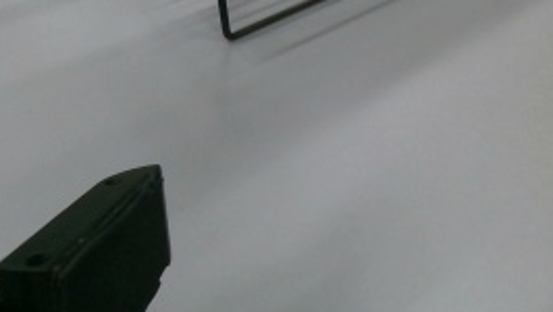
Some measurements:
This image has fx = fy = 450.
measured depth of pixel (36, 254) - 66 mm
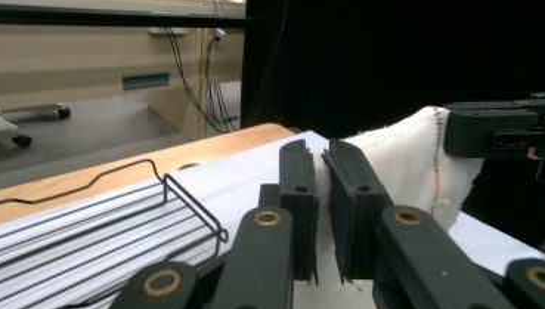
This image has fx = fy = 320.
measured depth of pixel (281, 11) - 1326 mm
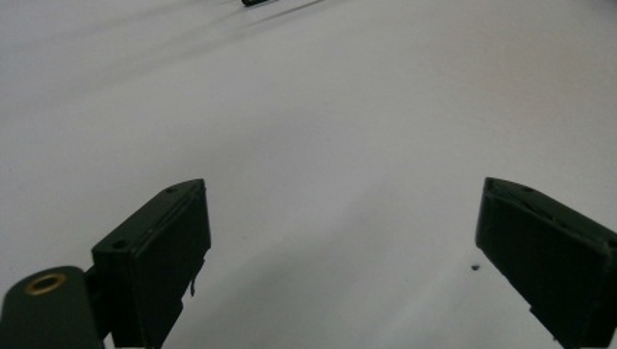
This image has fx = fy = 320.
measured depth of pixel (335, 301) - 127 mm
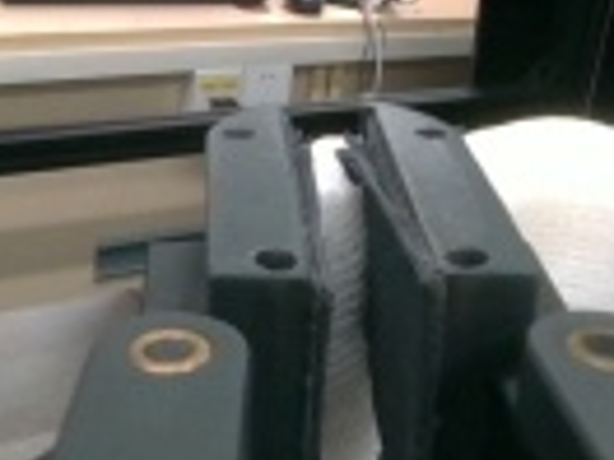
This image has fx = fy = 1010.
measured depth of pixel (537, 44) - 1393 mm
